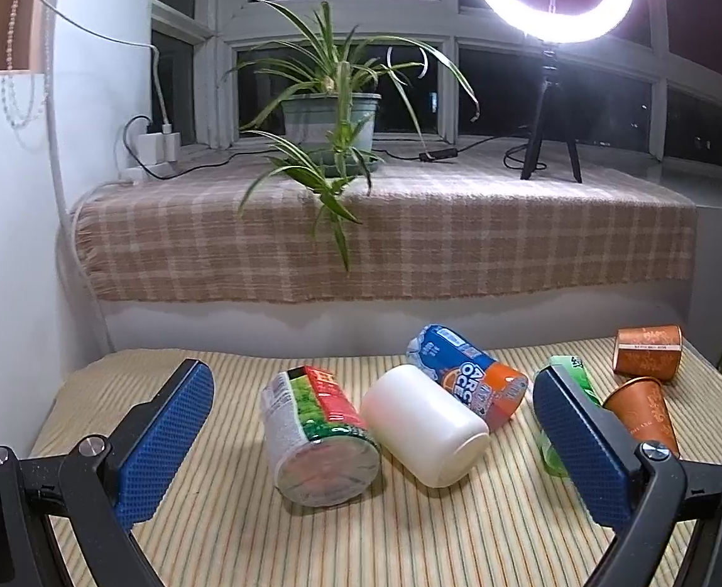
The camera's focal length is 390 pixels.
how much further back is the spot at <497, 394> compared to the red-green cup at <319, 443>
72 millimetres

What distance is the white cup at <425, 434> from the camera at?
274 millimetres

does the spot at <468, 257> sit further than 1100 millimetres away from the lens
Nope

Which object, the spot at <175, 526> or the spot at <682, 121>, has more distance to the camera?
The spot at <682, 121>

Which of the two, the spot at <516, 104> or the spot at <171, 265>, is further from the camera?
The spot at <516, 104>

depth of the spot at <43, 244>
367 millimetres

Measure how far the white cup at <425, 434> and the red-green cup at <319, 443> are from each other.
81 millimetres

